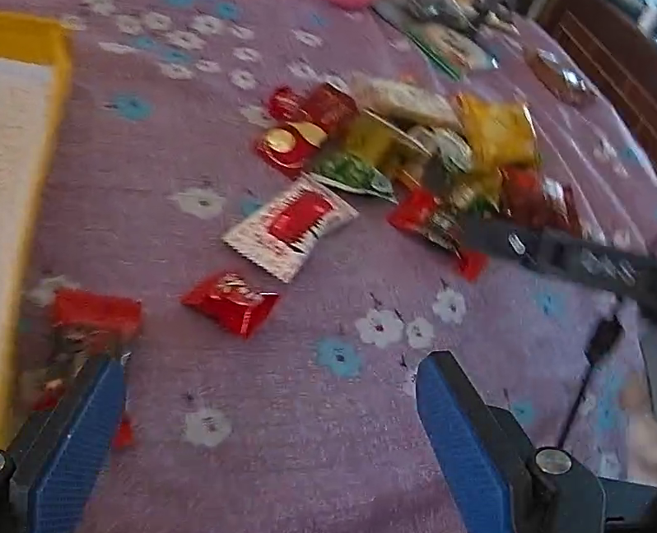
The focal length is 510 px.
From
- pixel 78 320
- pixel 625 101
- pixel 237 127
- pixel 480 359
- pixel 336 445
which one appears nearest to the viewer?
pixel 78 320

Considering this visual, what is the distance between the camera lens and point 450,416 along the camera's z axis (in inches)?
3.82

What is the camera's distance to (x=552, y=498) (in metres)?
0.07

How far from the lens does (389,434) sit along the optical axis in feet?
0.70

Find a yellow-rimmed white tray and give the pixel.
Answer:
(42, 145)

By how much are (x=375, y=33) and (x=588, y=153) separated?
25.4cm

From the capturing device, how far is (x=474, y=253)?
0.30 metres

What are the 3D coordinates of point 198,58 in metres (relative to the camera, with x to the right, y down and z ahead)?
(-0.092, -0.150, 0.337)

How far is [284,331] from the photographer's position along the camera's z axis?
0.743 ft

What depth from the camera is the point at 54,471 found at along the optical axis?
0.230 feet

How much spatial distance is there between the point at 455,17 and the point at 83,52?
42.6 centimetres

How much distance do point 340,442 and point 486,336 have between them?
0.11 metres

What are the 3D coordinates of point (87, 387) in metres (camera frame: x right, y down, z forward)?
(-0.047, 0.025, 0.091)

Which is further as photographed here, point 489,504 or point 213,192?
point 213,192

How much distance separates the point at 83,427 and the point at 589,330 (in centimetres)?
31.7

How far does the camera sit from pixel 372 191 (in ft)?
0.97

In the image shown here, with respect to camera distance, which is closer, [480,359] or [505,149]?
[480,359]

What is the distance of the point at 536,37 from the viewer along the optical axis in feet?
2.25
